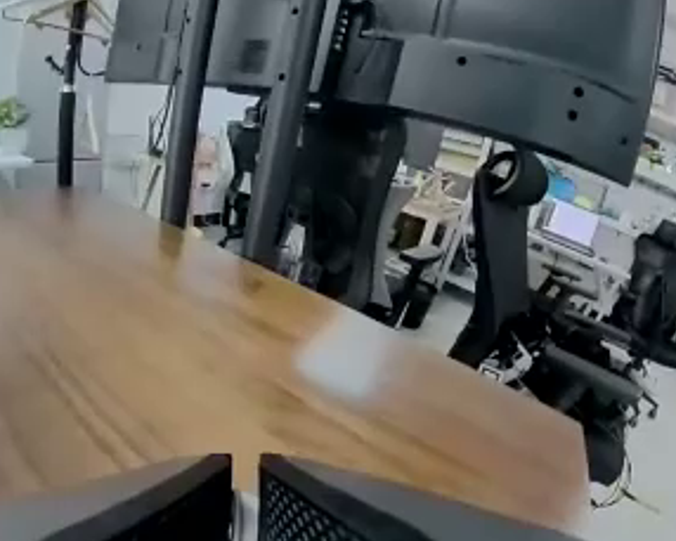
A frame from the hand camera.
<question>Give the 3D distance separating point (282, 445) and point (426, 150). Give it in centimeters. Roughly is fine. Use a full sentence.</question>
<answer>Taking depth into account, point (282, 445) and point (426, 150) are 244 centimeters apart.</answer>
<question>Where along the depth axis is point (128, 322), counting from the camera? Give it in centimeters. Roughly is fine. Use a full sentence.</question>
<answer>The picture puts point (128, 322) at a depth of 26 centimeters.</answer>
<question>At what distance from the camera does point (537, 93) appear? Give it in centimeters. Roughly is fine. Use a full sentence.</question>
<answer>Point (537, 93) appears at a camera distance of 40 centimeters.</answer>
<question>distance camera point (202, 476)
Give it in centimeters. Roughly is fine. Use a full sentence.</question>
<answer>Seen from the camera, point (202, 476) lies at a depth of 8 centimeters.</answer>
<question>How far from the camera would you say point (523, 24) is? Give it in centimeters. Roughly is fine. Use a full sentence.</question>
<answer>Measured from the camera, point (523, 24) is 40 centimeters away.</answer>
